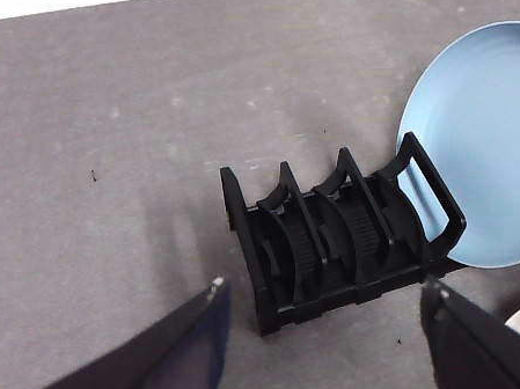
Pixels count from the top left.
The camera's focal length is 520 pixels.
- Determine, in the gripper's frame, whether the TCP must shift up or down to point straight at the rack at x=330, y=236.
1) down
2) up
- 1)
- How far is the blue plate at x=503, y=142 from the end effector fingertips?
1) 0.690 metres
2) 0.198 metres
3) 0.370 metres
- 3)
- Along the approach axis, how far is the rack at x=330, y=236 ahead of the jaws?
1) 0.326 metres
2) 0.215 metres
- 1)
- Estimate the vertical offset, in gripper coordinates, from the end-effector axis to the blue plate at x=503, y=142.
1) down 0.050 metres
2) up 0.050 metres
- 1)
